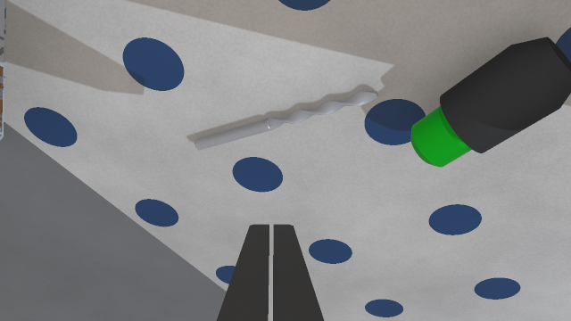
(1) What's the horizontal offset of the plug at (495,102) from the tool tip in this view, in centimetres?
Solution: From here, 5.5 centimetres to the right.
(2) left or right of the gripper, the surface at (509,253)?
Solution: Hmm, right.
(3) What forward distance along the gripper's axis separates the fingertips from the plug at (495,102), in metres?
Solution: 0.013 metres.
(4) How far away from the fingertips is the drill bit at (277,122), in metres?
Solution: Around 0.044 metres to the drill bit at (277,122).
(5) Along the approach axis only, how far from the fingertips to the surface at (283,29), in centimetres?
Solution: Something like 3.6 centimetres.
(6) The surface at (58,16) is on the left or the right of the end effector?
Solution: Going by the photo, left.
